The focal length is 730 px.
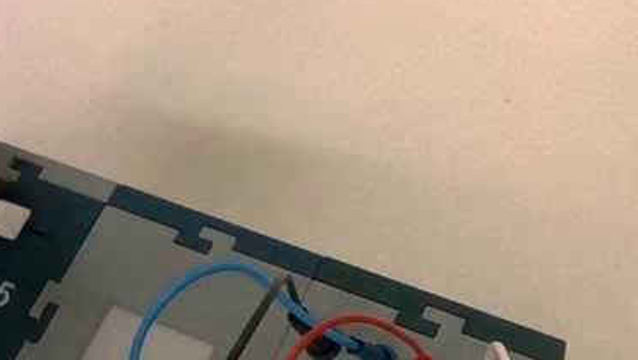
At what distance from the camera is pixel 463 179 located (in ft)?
1.238

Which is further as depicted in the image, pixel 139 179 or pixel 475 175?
pixel 139 179

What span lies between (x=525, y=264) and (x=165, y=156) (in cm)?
21.2

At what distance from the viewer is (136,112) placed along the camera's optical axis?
0.458 metres

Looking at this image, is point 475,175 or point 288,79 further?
point 288,79

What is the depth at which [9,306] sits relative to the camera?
0.314 metres

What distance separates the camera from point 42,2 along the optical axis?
1.712 ft

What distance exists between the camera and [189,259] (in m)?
0.302

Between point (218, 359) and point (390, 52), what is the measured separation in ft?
0.719

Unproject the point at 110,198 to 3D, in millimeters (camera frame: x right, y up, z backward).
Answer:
(-84, -9, -325)

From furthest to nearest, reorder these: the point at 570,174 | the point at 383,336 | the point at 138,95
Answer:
the point at 138,95, the point at 570,174, the point at 383,336

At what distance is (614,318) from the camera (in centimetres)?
32.1

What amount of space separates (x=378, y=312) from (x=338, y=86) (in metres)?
0.188

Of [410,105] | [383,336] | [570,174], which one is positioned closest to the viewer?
[383,336]

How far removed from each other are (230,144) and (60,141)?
105 mm

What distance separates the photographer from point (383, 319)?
0.873ft

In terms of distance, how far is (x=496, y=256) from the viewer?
35.3 cm

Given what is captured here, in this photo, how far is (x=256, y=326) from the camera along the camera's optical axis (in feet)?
0.916

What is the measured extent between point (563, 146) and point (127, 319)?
225 mm

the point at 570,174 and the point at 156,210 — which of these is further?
the point at 570,174

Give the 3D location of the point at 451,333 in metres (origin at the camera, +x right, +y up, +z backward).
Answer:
(0.048, -0.055, -0.256)

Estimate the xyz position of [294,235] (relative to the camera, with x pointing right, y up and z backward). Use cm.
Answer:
(-1.1, -3.0, -39.1)

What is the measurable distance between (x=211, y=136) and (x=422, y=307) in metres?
0.208
